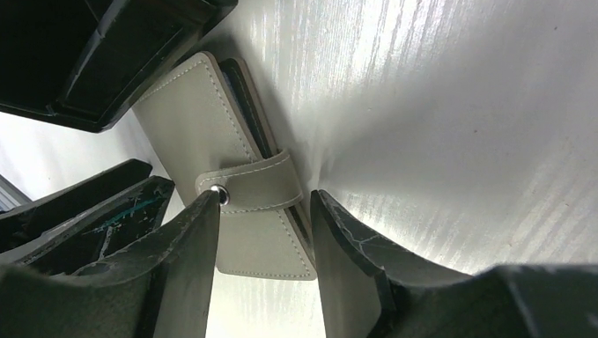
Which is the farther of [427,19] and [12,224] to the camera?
[12,224]

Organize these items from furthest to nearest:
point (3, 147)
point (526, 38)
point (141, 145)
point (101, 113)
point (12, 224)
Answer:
point (3, 147)
point (141, 145)
point (12, 224)
point (101, 113)
point (526, 38)

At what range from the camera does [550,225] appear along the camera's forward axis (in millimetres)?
116

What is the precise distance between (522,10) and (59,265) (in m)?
0.194

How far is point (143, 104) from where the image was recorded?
18.0cm

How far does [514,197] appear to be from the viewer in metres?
0.118

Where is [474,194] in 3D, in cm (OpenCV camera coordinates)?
(5.4, 0.8, 12.4)

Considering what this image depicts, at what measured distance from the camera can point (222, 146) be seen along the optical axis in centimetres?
16.1

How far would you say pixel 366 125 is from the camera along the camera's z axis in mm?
134

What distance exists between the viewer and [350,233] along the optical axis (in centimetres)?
10.0

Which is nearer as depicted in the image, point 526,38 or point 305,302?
point 526,38

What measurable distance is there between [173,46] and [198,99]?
0.117 ft

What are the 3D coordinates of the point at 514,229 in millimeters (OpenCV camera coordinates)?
(66, 18, 122)

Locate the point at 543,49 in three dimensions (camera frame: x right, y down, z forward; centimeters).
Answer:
(6.0, -2.9, 9.6)

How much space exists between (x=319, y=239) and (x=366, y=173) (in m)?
0.035

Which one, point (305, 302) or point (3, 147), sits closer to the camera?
point (305, 302)

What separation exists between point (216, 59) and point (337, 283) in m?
0.111

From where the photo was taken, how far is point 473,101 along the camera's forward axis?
111mm

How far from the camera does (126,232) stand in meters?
0.184

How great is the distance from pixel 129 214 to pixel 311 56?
119 millimetres

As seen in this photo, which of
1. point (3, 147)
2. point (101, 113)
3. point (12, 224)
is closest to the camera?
point (101, 113)

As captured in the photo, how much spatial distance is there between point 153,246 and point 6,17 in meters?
0.151

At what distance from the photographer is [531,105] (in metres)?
0.104
